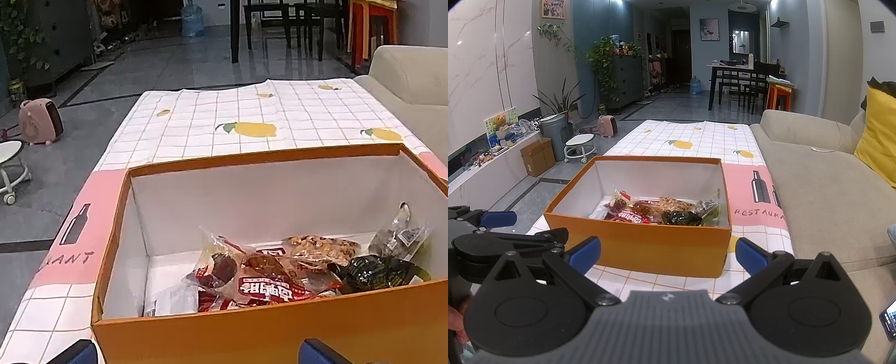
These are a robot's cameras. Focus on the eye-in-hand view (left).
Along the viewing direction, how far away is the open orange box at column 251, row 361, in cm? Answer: Depth: 25cm.
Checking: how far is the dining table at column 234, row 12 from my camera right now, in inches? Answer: That's 128in.
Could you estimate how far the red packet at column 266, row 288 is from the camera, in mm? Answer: 342mm from the camera.
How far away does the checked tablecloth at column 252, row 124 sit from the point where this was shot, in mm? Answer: Roughly 818mm from the viewpoint.
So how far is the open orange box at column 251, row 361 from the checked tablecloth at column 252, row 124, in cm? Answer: That's roughly 61cm.
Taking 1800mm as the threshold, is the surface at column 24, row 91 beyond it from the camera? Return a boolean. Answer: true
